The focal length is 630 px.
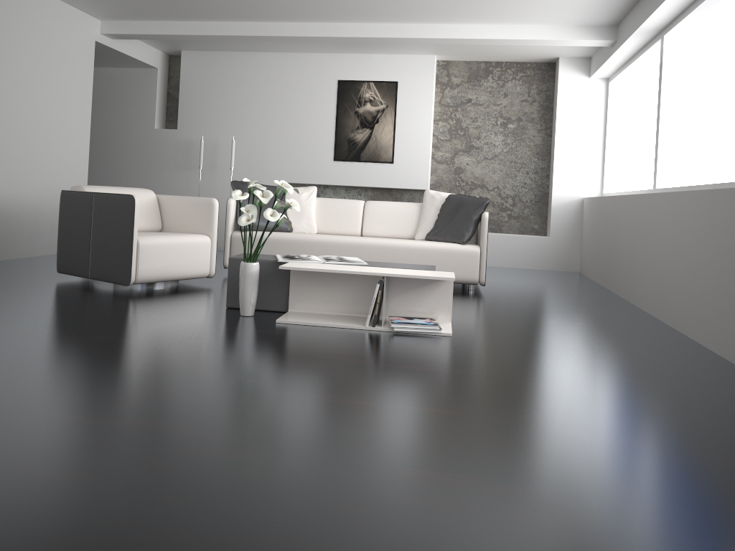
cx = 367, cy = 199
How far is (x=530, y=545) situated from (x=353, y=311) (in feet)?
8.02

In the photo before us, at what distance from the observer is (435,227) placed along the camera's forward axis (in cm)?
559

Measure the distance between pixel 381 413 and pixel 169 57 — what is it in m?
7.38

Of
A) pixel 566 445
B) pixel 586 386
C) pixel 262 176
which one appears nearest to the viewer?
pixel 566 445

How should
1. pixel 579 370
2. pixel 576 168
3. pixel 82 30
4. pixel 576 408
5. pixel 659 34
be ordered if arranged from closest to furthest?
pixel 576 408
pixel 579 370
pixel 659 34
pixel 82 30
pixel 576 168

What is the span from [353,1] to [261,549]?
16.8 ft

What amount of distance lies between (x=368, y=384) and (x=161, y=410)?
77 centimetres

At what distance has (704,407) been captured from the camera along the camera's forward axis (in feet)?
7.74

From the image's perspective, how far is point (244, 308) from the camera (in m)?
3.63

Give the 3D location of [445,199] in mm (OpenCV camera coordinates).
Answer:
(712, 1, 5776)

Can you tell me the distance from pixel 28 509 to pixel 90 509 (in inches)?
5.1

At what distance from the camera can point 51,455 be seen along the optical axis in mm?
1643

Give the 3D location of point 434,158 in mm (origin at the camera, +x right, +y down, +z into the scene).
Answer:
(838, -519, 7896)

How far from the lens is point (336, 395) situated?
7.44ft

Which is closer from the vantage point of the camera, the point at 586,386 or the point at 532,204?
the point at 586,386

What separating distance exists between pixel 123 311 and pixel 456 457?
244 centimetres

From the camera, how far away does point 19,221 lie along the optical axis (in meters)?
5.78

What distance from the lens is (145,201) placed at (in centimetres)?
498

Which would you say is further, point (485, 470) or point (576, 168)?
point (576, 168)

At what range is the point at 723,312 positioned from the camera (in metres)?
3.26

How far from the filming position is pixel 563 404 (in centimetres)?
231

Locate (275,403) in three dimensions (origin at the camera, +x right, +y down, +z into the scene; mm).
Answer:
(-313, 693, 2146)

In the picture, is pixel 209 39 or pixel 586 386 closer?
pixel 586 386
